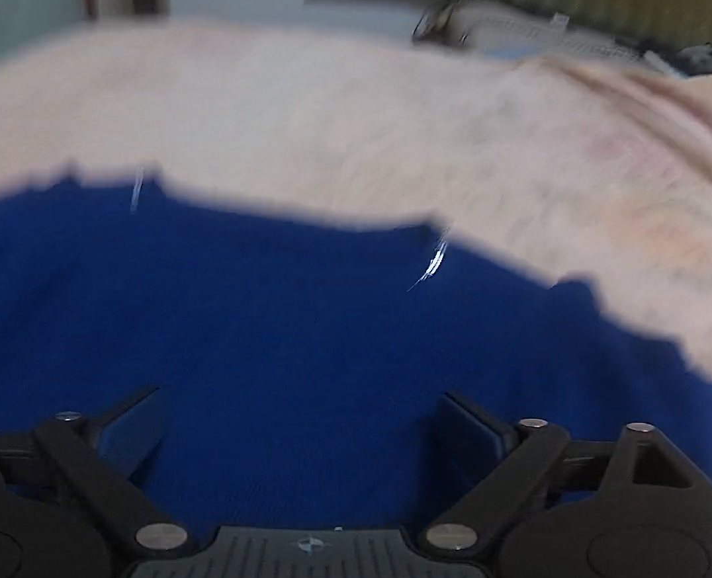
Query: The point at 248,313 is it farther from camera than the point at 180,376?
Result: Yes
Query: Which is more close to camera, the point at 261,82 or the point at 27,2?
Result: point at 261,82
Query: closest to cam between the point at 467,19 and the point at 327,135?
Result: point at 327,135
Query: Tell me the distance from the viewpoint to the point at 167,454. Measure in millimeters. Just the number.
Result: 156
